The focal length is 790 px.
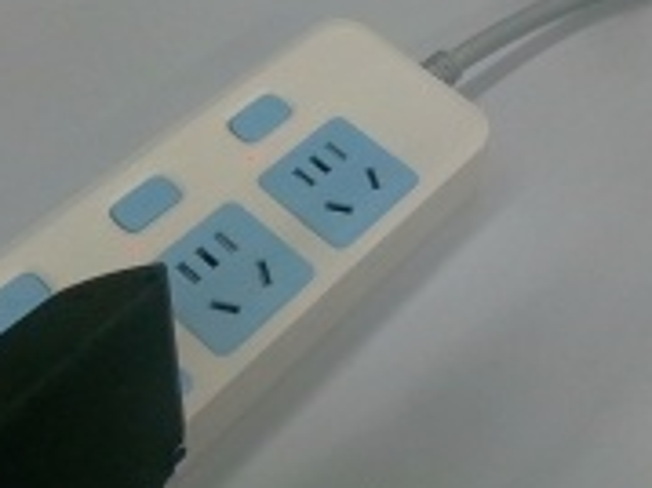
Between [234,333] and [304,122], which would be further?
[304,122]

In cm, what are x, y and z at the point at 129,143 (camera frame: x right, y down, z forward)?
(-6.3, -3.3, 27.7)

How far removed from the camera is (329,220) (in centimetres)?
22.3

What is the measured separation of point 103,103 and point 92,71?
0.015 m

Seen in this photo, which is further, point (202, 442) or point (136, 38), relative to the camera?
point (136, 38)

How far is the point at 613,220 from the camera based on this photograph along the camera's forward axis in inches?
9.97

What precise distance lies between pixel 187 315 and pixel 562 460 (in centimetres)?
11.0

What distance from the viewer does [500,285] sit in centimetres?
24.3

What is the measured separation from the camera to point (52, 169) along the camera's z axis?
273mm

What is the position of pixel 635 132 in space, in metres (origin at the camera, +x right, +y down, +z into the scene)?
(0.111, -0.040, 0.271)

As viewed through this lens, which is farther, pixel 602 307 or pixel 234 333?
pixel 602 307

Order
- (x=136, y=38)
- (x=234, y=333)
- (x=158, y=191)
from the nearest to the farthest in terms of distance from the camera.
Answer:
(x=234, y=333) < (x=158, y=191) < (x=136, y=38)

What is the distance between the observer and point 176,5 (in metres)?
0.307

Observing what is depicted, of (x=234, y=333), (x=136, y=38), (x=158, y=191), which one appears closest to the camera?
(x=234, y=333)

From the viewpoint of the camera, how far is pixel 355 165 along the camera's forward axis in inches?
9.16

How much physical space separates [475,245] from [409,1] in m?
0.111

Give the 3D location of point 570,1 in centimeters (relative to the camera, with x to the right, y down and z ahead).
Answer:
(9.3, -9.3, 29.0)

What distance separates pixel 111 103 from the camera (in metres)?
0.285

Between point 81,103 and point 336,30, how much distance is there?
91mm

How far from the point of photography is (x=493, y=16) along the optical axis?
11.89 inches

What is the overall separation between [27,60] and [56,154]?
0.142 ft

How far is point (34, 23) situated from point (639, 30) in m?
0.225

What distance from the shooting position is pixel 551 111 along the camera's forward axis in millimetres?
277
